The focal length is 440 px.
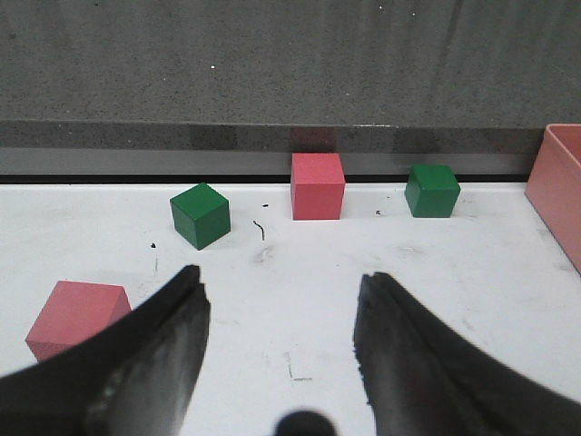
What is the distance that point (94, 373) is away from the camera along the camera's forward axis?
0.066 meters

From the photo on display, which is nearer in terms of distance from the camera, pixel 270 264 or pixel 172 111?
pixel 270 264

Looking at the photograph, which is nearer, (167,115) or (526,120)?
(167,115)

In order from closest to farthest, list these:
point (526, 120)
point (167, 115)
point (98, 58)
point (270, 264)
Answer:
1. point (270, 264)
2. point (167, 115)
3. point (526, 120)
4. point (98, 58)

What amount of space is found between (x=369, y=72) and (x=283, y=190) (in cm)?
22.6

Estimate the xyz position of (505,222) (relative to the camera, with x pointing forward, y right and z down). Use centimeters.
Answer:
(56.6, 27.0, 3.2)

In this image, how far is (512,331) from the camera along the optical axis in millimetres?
449

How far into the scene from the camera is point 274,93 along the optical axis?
597 mm

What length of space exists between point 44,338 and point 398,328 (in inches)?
13.84

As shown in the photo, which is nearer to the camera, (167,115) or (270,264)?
(270,264)

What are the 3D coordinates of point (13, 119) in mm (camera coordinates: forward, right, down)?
(519, -321, -91)

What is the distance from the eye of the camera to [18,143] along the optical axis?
543mm

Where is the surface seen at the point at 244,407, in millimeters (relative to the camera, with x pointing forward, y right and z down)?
(379, -39, 177)

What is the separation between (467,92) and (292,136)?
266 millimetres

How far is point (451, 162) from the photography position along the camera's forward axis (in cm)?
59.8

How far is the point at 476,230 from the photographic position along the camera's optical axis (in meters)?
0.554

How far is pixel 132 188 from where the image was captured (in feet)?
1.907

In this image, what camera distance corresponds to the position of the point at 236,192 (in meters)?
0.585

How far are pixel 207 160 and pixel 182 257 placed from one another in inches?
5.50

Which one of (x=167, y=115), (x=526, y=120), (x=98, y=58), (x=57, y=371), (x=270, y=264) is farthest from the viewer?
(x=98, y=58)

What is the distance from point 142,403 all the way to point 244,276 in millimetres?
412

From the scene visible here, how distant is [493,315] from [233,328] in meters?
0.266

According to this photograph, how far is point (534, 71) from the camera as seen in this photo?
0.690 m
